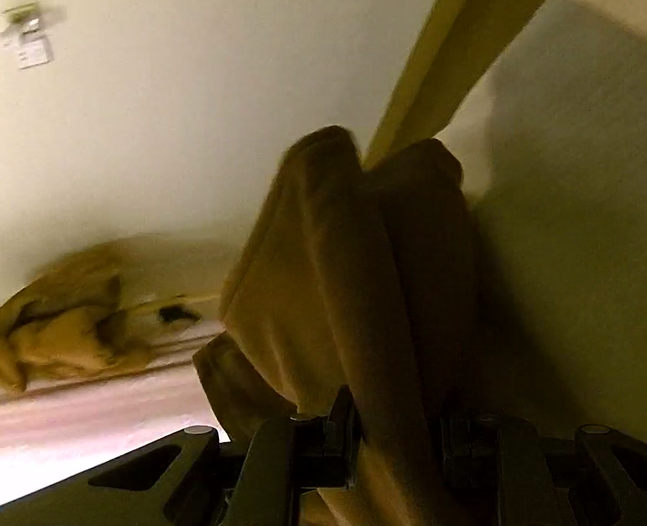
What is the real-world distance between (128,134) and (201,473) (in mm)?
1357

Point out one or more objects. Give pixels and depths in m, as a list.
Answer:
- crumpled tan cloth [56,328]: 1.488 m
- brown garment [361,263]: 0.106 m

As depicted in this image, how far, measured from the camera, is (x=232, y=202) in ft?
5.731

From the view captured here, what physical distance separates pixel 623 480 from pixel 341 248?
0.243 ft

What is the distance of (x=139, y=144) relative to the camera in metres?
1.314

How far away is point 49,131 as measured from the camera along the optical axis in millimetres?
1128

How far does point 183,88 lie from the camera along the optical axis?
3.819 feet

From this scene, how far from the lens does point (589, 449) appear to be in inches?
2.83

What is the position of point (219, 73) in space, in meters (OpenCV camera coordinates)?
(-0.277, -0.480, 1.155)

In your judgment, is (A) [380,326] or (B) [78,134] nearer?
(A) [380,326]

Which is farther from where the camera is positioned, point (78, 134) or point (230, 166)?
point (230, 166)

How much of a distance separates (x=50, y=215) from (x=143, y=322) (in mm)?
565

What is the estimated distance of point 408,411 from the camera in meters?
0.099

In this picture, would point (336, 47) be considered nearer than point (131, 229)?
Yes

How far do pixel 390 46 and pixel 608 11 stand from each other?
121.1 cm

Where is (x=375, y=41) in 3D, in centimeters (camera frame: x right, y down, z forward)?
(12.1, -58.3, 117.8)

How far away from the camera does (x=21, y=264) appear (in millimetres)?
1618

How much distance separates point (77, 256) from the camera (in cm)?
172.0
